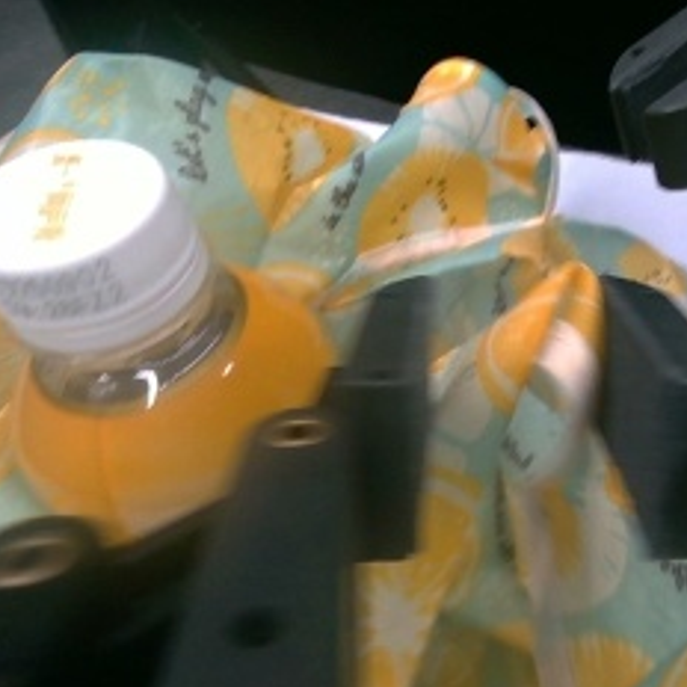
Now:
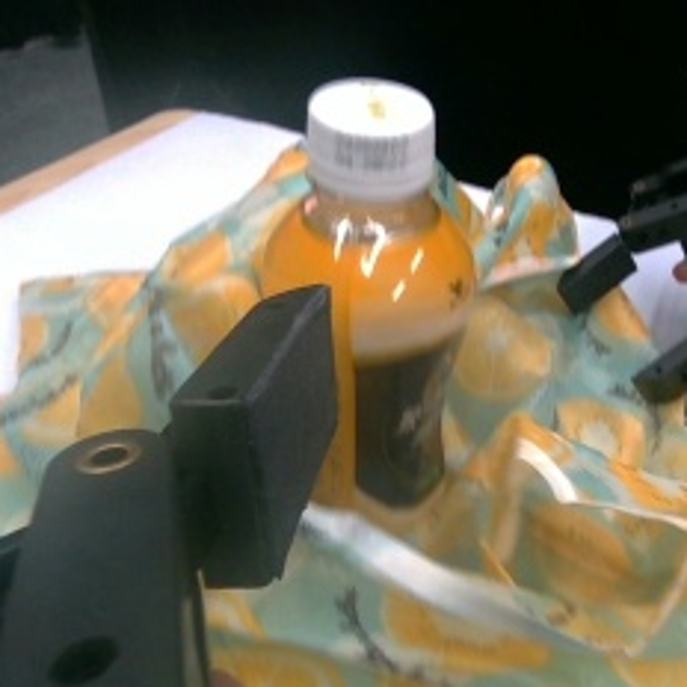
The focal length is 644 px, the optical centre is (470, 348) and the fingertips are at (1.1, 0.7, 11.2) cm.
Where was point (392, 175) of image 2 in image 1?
[114, 313]
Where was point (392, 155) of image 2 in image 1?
[91, 291]
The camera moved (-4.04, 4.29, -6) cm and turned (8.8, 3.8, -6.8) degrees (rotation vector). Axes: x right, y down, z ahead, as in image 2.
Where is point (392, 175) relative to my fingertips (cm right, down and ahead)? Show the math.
Match in image 1: (114, 313)
Lens distortion: small
Corrected for the turn = (114, 313) rotated by (-8.8, -3.8, 6.8) degrees = (58, 366)
Shift in x = 58 - 392 = -334 px
Pixels from centre = 58 - 470 = -412 px
Depth = (focal length · move right - pixels from centre · move ahead) / shift = (644 · (-4.04) - (-412) · (-6)) / (-334) = (-2601.76 - 2472) / (-334) = -5073.76 / (-334) = 15.2 cm
Right of the camera = (x - centre x) · depth / focal length = (392 - 470) · 15.2 / 644 = -1.8 cm
Down from the camera = (y - centre y) · depth / focal length = (175 - 348) · 15.2 / 644 = -4.1 cm
Offset = (right, down, depth) - fingertips = (-1.8, -4.1, 15.2) - (1.1, 0.7, 11.2) = (-2.9, -4.8, 4.0) cm
Would closing now pinch that exact spot? no
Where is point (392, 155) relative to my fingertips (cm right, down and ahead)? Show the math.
Match in image 1: (91, 291)
Lens distortion: small
Corrected for the turn = (91, 291) rotated by (-8.8, -3.8, 6.8) degrees = (38, 341)
Shift in x = 38 - 392 = -354 px
Pixels from centre = 38 - 470 = -432 px
Depth = (focal length · move right - pixels from centre · move ahead) / shift = (644 · (-4.04) - (-432) · (-6)) / (-354) = (-2601.76 - 2592) / (-354) = -5193.76 / (-354) = 14.7 cm
Right of the camera = (x - centre x) · depth / focal length = (392 - 470) · 14.7 / 644 = -1.8 cm
Down from the camera = (y - centre y) · depth / focal length = (155 - 348) · 14.7 / 644 = -4.4 cm
Offset = (right, down, depth) - fingertips = (-1.8, -4.4, 14.7) - (1.1, 0.7, 11.2) = (-2.9, -5.1, 3.5) cm
Would closing now pinch that exact spot? no
